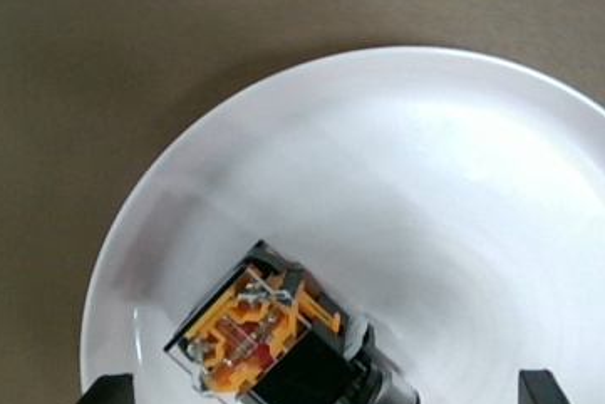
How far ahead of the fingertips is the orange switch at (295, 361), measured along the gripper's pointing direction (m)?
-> 0.008 m
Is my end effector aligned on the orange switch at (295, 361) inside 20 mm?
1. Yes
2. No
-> 1
